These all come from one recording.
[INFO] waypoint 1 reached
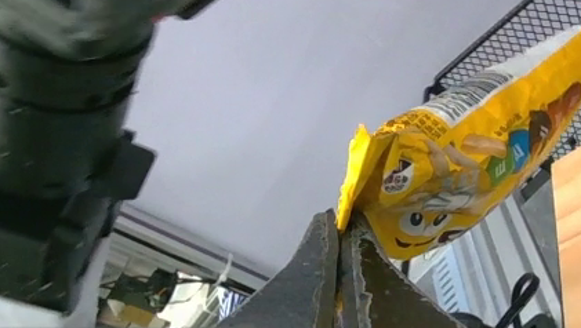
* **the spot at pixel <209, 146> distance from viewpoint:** 66 cm.
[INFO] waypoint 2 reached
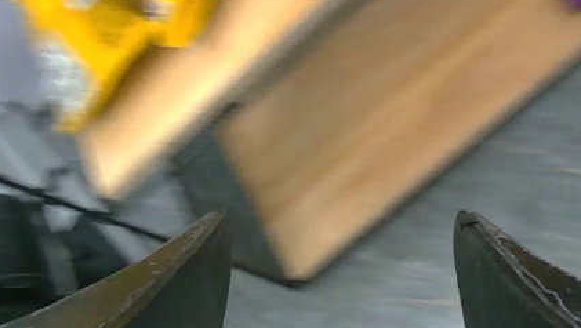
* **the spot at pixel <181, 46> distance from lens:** 24 cm.
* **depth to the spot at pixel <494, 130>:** 34 cm.
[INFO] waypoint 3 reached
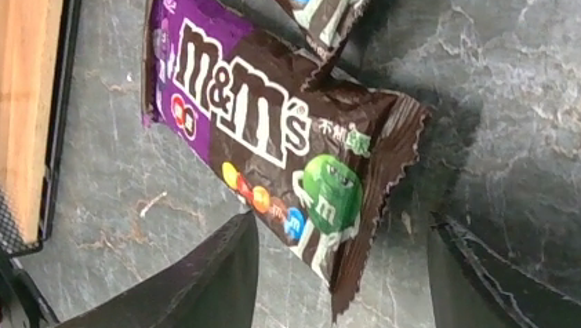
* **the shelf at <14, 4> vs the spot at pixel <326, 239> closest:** The spot at pixel <326, 239>.
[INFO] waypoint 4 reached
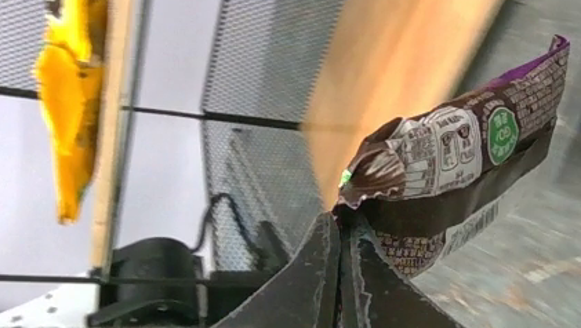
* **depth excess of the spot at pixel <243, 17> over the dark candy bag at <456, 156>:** 51 cm.
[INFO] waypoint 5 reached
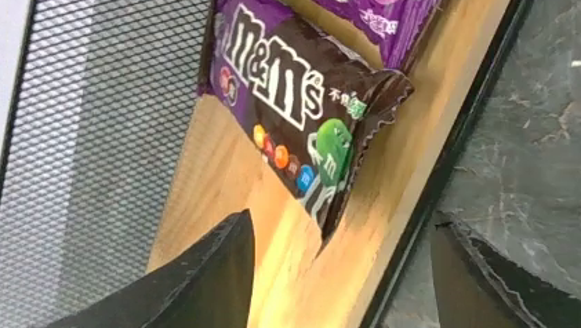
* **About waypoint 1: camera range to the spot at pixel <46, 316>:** 29 cm.
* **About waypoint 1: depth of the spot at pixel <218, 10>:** 57 cm.
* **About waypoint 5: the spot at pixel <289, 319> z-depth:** 23 cm.
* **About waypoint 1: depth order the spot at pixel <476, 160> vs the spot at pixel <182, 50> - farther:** The spot at pixel <182, 50>.
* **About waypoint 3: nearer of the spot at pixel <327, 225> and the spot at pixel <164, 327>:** The spot at pixel <164, 327>.
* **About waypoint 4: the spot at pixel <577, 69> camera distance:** 22 cm.
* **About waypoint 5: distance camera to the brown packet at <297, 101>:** 20 cm.
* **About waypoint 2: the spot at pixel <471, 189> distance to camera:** 34 cm.
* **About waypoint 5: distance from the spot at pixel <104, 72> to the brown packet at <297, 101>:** 33 cm.
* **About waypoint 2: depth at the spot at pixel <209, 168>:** 46 cm.
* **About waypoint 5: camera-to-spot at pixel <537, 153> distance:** 16 cm.
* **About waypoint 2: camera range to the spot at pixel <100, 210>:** 51 cm.
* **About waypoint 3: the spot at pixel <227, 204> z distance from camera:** 23 cm.
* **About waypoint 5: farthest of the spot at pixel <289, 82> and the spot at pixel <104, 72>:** The spot at pixel <104, 72>.
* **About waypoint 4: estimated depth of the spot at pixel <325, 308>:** 9 cm.
